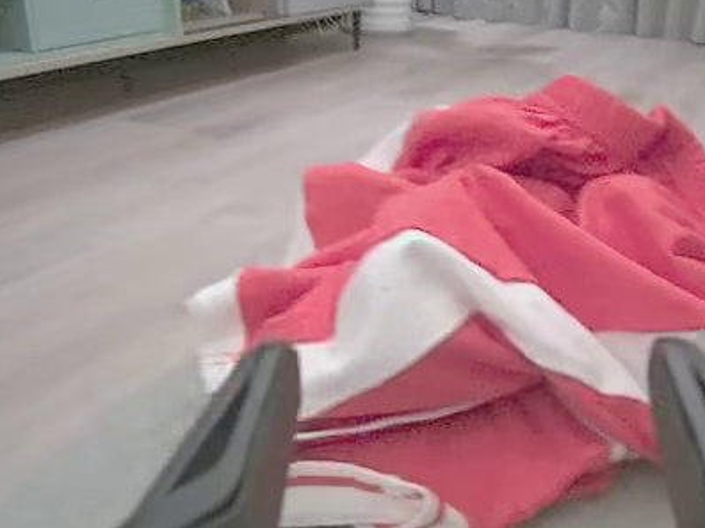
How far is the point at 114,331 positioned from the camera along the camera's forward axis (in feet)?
3.962

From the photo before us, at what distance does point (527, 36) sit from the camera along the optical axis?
351.4 centimetres

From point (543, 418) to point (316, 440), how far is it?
0.073m

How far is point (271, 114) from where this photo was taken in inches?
89.46

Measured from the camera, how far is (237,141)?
205.0 cm

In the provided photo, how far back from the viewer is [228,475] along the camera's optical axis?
83mm

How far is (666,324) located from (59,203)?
5.076ft

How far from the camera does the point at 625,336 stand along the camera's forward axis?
0.863 feet

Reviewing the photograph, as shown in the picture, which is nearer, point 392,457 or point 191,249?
point 392,457

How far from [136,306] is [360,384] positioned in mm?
1069

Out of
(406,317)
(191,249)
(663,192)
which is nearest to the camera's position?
(406,317)

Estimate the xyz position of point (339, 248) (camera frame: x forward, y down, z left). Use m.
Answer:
(0.327, -0.006, 0.004)

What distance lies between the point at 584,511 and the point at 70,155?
182.1 centimetres

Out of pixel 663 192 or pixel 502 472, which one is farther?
pixel 663 192

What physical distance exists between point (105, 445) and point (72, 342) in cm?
88.8

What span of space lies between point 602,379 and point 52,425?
85.6 centimetres

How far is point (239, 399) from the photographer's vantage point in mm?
95

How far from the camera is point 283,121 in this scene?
2.209 m

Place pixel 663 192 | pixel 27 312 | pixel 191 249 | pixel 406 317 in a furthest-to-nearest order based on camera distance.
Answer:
pixel 191 249 > pixel 27 312 > pixel 663 192 > pixel 406 317

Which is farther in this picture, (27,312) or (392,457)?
(27,312)

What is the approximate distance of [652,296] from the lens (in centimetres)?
25.7

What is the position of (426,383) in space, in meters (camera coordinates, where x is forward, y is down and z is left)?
(0.259, 0.036, -0.022)

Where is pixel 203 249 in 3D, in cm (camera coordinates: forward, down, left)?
(145.8, -2.2, 23.6)
